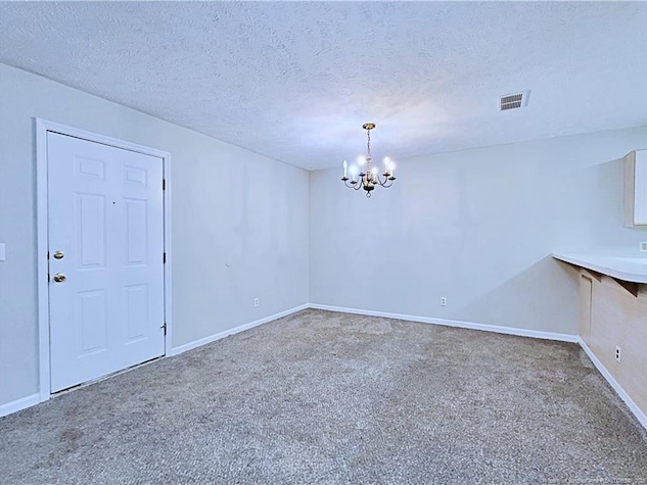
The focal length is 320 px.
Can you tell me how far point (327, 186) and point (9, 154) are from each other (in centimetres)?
406

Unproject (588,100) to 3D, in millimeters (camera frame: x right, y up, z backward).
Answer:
(2366, 1269, -2893)

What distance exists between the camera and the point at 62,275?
2661 millimetres

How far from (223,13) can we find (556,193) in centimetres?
415

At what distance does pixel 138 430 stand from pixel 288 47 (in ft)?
8.82

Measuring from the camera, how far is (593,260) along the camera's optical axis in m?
2.96

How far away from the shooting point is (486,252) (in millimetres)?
4431

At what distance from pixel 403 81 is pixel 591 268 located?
2201mm

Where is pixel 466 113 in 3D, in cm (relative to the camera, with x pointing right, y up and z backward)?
(141, 126, -318)

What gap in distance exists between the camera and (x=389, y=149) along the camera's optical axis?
14.7ft

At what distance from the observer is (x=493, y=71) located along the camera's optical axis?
2.38 metres

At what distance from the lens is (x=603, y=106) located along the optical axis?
303 cm

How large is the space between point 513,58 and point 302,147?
2.66 meters

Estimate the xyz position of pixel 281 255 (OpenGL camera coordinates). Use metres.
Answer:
(-0.67, -0.21, -5.21)

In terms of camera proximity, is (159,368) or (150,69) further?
(159,368)

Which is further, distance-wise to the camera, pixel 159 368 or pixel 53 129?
pixel 159 368

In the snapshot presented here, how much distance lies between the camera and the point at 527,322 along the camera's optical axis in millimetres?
4194

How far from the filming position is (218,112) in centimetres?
318

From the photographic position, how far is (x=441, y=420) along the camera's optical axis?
88.7 inches

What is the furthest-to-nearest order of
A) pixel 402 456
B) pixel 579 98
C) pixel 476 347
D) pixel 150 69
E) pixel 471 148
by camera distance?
pixel 471 148 > pixel 476 347 > pixel 579 98 > pixel 150 69 > pixel 402 456

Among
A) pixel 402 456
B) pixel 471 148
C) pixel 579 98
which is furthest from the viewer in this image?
pixel 471 148

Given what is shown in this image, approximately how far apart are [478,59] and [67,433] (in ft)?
12.1

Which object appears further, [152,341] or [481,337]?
[481,337]
